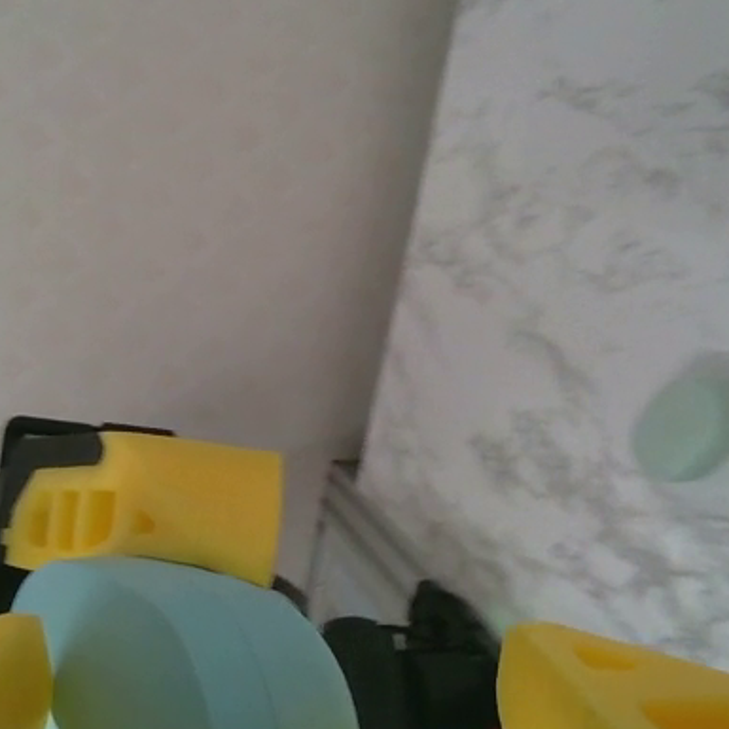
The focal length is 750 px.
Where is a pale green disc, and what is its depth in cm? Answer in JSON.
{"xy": [692, 419], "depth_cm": 39.2}
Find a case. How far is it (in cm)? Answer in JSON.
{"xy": [197, 682], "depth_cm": 7.8}
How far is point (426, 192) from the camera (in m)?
0.676
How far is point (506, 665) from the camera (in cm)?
9.1
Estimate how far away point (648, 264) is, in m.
0.433
